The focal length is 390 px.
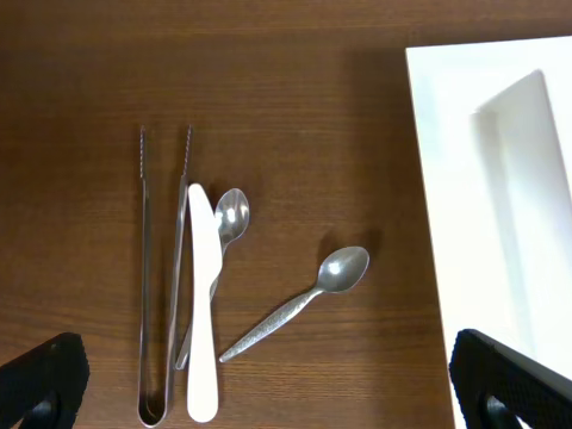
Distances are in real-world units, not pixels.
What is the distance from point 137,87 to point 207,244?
161 millimetres

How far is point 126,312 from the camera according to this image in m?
0.294

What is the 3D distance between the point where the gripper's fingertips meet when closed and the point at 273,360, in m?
0.201

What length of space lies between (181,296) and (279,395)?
0.337 feet

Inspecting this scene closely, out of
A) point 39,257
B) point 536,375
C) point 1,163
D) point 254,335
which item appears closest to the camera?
point 536,375

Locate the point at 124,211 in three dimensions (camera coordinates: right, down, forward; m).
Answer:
(-0.133, -0.002, 0.314)

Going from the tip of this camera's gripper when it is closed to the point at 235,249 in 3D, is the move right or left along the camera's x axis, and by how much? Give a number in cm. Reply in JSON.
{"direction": "left", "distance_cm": 3.5}

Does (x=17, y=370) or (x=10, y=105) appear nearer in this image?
(x=17, y=370)

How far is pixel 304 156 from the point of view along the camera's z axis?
0.319m

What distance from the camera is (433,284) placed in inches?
11.46

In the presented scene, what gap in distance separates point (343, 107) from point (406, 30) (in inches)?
3.70

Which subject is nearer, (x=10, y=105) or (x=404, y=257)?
(x=404, y=257)

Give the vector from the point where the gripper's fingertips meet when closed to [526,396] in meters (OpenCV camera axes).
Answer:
(0.048, -0.001, -0.025)

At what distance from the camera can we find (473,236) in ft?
0.977

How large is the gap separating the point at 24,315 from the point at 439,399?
1.048ft

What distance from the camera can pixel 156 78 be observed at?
0.343 m

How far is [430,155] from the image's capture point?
26.3cm

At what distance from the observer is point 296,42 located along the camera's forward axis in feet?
1.134

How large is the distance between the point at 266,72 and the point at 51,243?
0.762 feet

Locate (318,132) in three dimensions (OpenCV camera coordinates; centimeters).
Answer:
(2.7, -6.8, 32.4)

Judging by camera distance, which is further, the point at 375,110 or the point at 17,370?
the point at 375,110

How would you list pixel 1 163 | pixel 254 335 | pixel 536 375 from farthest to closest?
pixel 1 163 → pixel 254 335 → pixel 536 375

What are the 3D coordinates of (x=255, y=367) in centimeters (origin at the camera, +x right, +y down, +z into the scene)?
(-2.2, 11.2, 28.1)

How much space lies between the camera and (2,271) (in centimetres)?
30.6

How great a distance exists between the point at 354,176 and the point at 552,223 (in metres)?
0.138

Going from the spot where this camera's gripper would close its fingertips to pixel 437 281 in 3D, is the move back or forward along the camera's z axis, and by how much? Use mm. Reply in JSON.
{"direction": "forward", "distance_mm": 148}

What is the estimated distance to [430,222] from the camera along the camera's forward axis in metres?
0.252
